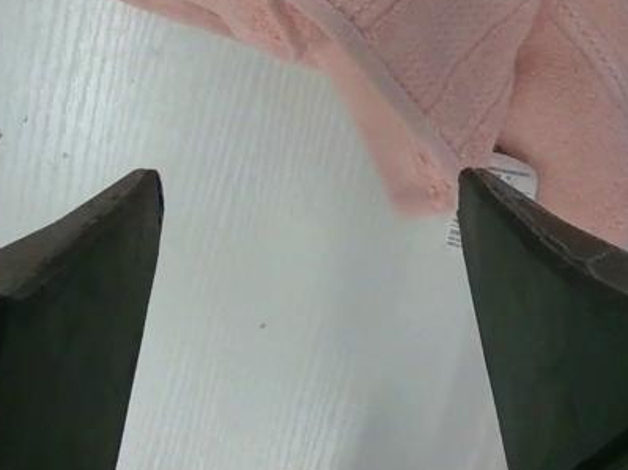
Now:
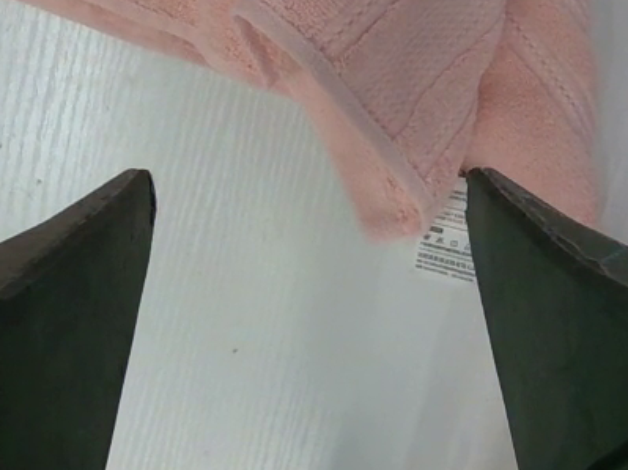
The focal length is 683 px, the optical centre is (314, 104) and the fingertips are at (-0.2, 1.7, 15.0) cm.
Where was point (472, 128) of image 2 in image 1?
[509, 101]
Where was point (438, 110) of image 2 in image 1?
[473, 83]
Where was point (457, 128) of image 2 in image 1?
[492, 101]
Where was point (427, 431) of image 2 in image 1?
[457, 408]
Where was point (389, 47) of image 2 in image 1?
[422, 17]
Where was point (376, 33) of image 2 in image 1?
[409, 2]
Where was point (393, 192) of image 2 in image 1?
[424, 167]
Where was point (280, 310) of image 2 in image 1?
[309, 286]
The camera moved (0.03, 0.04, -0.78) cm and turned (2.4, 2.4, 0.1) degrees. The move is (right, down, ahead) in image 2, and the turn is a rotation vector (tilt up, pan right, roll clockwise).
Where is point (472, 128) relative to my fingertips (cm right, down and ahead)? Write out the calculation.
In image 1: (509, 101)
Lens distortion: small
With the camera's turn undone = (509, 101) rotated by (-2.4, -2.4, -0.1) degrees = (479, 129)
Parallax in x = 479 − 472 = 7 px, too small to triangulate
Estimated depth ≈ 25.9 cm
Right of the camera = (x − centre x) × depth / focal length = (472 − 314) × 25.9 / 683 = 6.0 cm
Down from the camera = (y − centre y) × depth / focal length = (128 − 104) × 25.9 / 683 = 0.9 cm
Offset = (right, down, depth) − fingertips = (6.0, 0.9, 25.9) − (-0.2, 1.7, 15.0) = (6.2, -0.8, 10.9) cm
If I closed now, would that point be between the fingertips? no
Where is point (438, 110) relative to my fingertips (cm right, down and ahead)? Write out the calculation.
In image 1: (473, 83)
Lens distortion: small
With the camera's turn undone = (473, 83) rotated by (-2.4, -2.4, -0.1) degrees = (443, 111)
Parallax in x = 443 − 438 = 5 px, too small to triangulate
Estimated depth ≈ 22.9 cm
Right of the camera = (x − centre x) × depth / focal length = (438 − 314) × 22.9 / 683 = 4.2 cm
Down from the camera = (y − centre y) × depth / focal length = (110 − 104) × 22.9 / 683 = 0.2 cm
Offset = (right, down, depth) − fingertips = (4.2, 0.2, 22.9) − (-0.2, 1.7, 15.0) = (4.4, -1.5, 7.9) cm
If I closed now, would that point be between the fingertips? no
